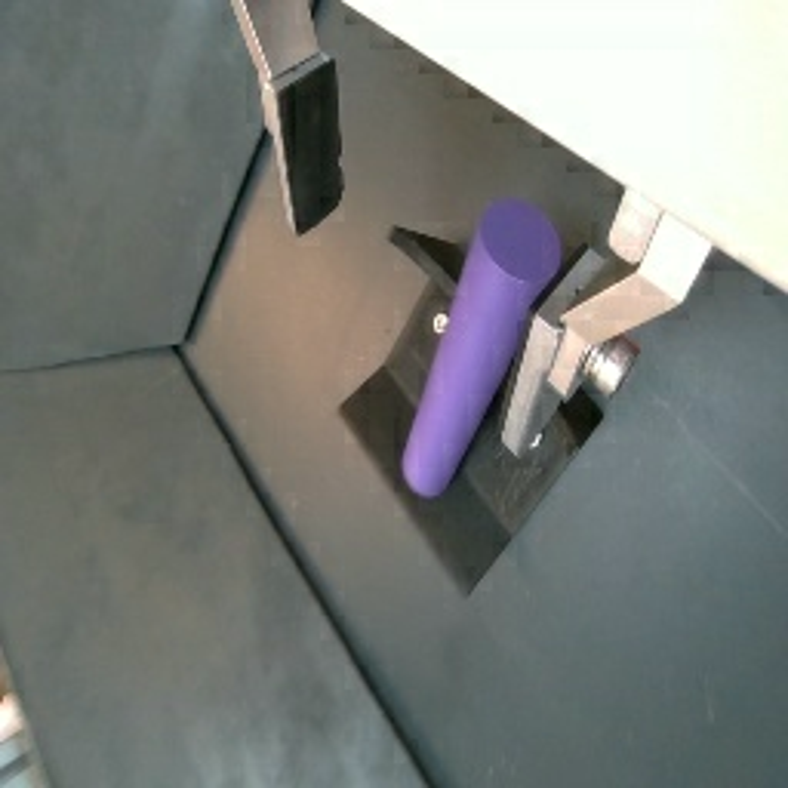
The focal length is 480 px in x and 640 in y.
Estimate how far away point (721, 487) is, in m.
0.241
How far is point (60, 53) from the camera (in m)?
0.340
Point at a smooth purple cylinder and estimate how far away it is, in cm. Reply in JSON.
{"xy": [515, 250], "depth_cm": 17.6}
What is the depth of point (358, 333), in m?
0.349
